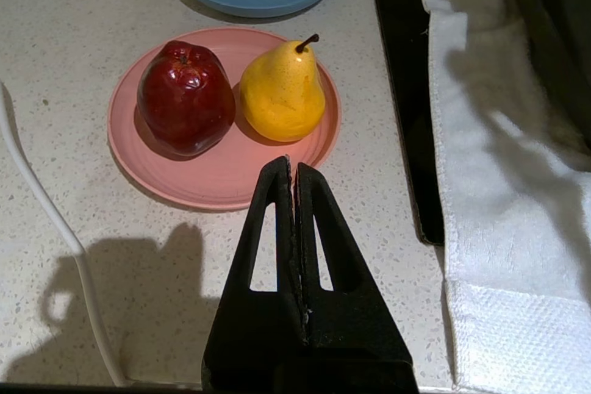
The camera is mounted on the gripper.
Relative to the white cloth near column 529, row 239, the pink plate near column 218, row 179 is on the left in the image.
With respect to the white cloth near column 529, row 239, the apple near column 183, row 96 is positioned to the left in the frame.
The way the white cloth near column 529, row 239 must go, vertically in the frame, to land at the pink plate near column 218, row 179 is up.
Sliding the white cloth near column 529, row 239 over to the apple near column 183, row 96 would move it in the image in this vertical direction: up.
